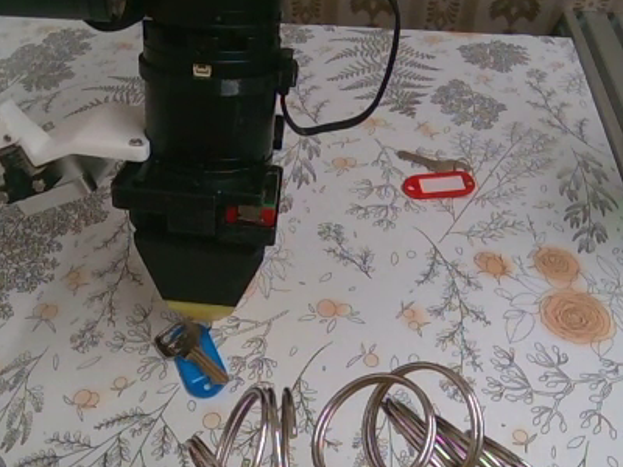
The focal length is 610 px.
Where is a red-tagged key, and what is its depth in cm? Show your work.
Pixel: (449, 184)
Endpoints: (402, 185), (474, 185)
Span in pixels = 474 - 402 = 72 px
True span ≈ 4.9 cm
Distance from the camera = focal length × true span / span in pixels = 610 × 4.9 / 72 = 41.5 cm
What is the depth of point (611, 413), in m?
0.30
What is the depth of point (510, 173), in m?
0.43
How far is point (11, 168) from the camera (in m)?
0.26
